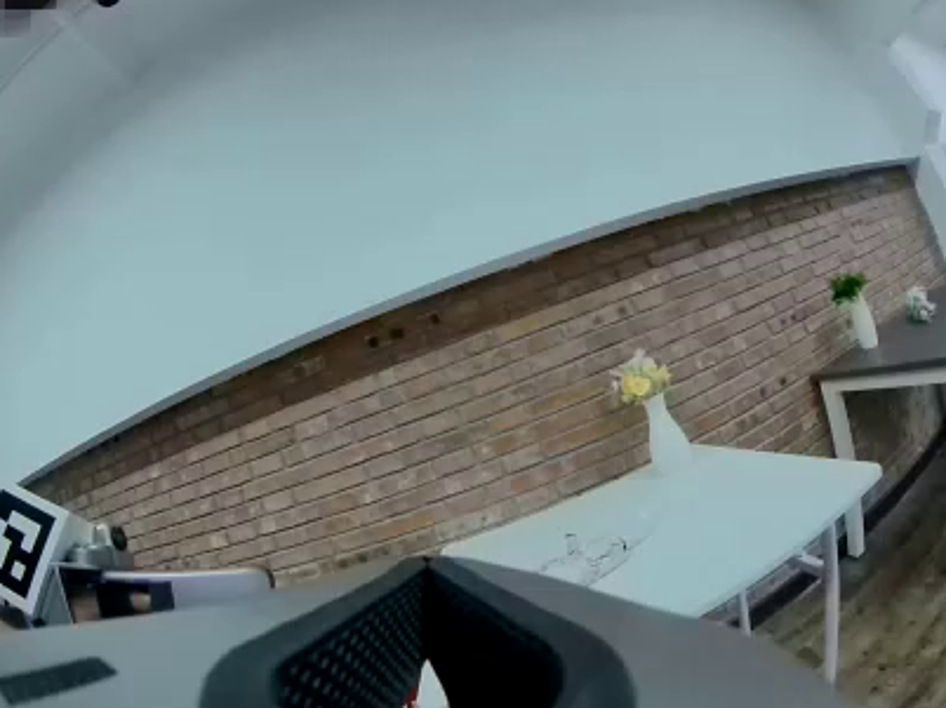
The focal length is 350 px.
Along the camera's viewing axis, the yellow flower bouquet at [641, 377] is 75.7cm out.
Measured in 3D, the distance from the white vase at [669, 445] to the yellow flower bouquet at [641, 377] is 18.9cm.
